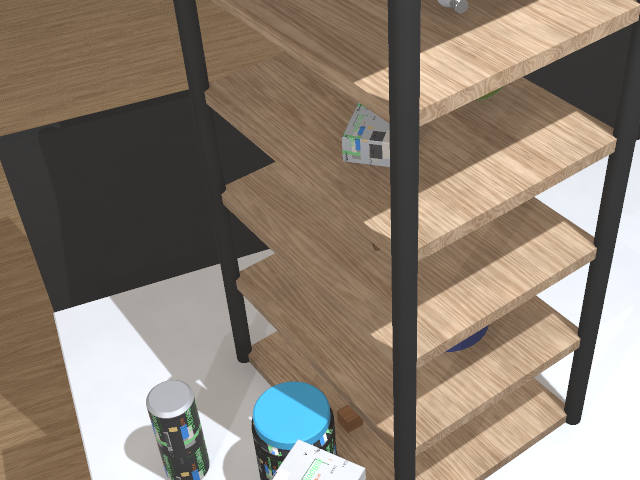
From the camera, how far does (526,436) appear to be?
110.7cm

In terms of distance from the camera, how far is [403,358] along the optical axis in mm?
825

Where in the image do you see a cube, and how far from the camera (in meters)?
(349, 418), 1.115 meters

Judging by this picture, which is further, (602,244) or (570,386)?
(570,386)

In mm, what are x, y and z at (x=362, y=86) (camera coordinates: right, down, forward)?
(32, -115, 704)

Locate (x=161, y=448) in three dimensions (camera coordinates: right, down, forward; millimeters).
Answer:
(-179, 235, 1062)

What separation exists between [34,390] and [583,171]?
4.320ft

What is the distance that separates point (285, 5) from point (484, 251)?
12.82 inches

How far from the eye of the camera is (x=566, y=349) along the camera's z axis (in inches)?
40.58

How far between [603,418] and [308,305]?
0.384 metres

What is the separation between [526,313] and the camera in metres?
1.071

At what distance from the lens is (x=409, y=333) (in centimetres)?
80.5

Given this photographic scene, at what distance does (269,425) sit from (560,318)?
35.1cm

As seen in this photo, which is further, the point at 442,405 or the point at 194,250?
the point at 194,250

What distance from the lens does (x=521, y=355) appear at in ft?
3.362

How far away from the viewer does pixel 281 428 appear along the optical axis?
0.973 m

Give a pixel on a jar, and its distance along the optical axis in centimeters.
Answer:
(290, 423), 97.7 centimeters

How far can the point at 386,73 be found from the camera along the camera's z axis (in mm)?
715

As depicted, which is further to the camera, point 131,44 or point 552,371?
point 131,44
